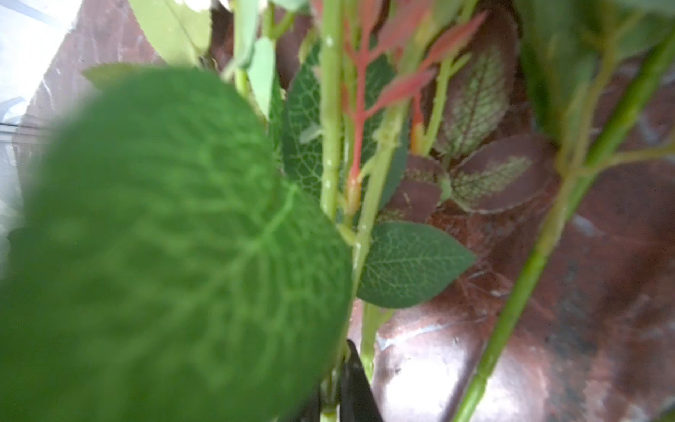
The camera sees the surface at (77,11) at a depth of 25.6 cm.
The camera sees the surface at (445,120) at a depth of 7.5 cm.
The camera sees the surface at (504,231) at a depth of 9.1 cm.
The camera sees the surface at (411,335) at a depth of 11.1 cm.
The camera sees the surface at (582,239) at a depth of 8.1 cm.
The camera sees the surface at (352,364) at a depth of 7.9 cm.
